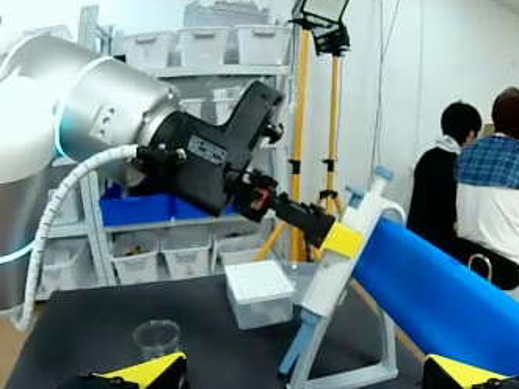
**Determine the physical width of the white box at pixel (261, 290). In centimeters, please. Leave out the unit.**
10.8

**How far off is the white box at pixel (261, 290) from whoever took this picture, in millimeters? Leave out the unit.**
565

